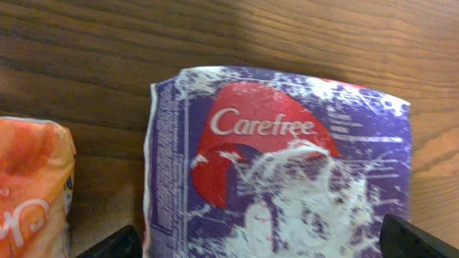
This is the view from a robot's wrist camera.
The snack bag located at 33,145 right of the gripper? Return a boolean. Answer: false
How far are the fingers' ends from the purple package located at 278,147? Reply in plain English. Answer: Straight-line range from the fingertips to the purple package located at 278,147: 3.6 cm.
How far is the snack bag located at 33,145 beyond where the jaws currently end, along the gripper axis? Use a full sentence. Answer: For the fingertips to be even with the snack bag located at 33,145, the arm must advance 0.9 cm.
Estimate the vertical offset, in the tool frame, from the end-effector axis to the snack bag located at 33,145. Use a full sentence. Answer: The up/down offset of the snack bag located at 33,145 from the tool axis, in the end effector's frame, is 3.5 cm up.
